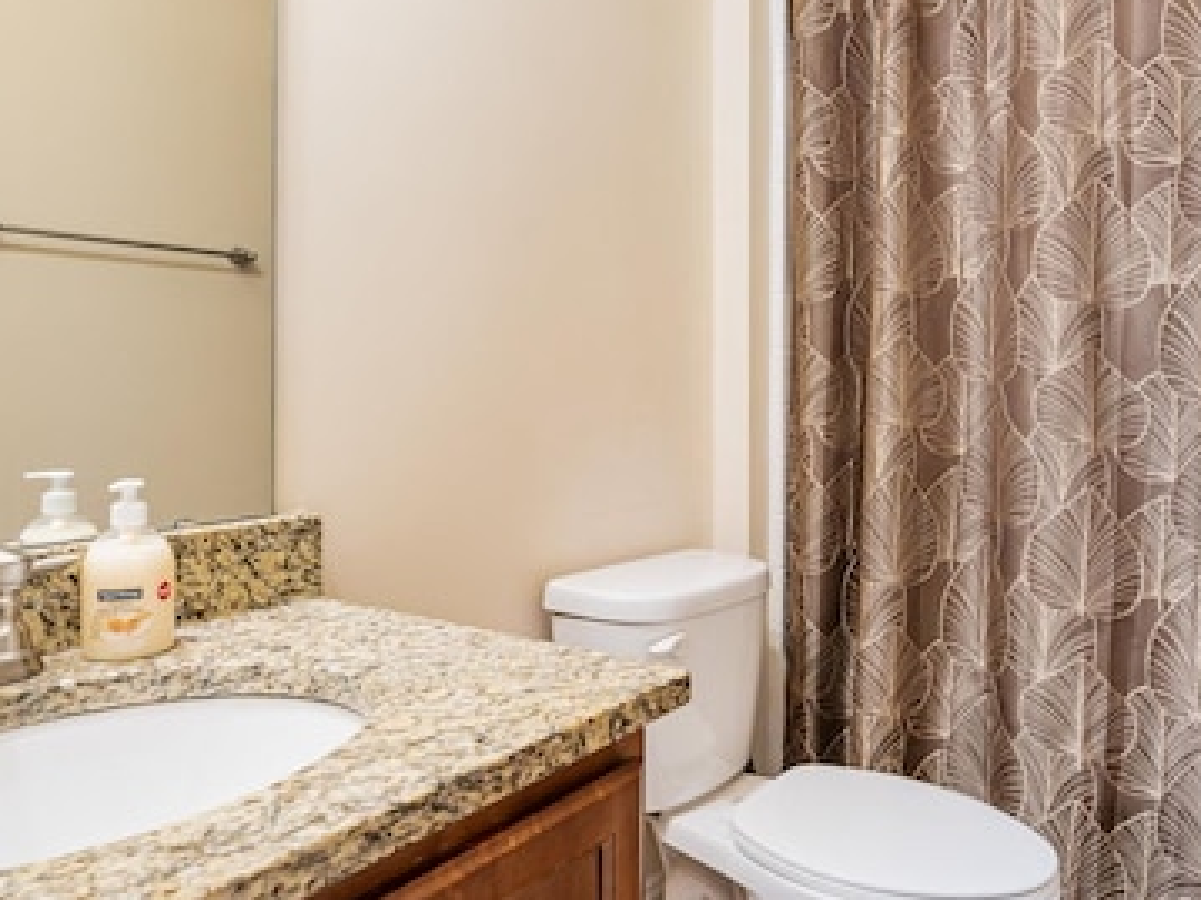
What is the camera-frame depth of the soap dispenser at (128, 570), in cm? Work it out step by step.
Opposite edges: (128, 478), (128, 661)
Physical span across the line of sight ~ 17.0 cm
Span in pixels = 661 - 478 = 183 px
Focal length ~ 970 px
Distance from the camera = focal length * physical span / span in pixels = 970 * 17.0 / 183 = 90.1 cm
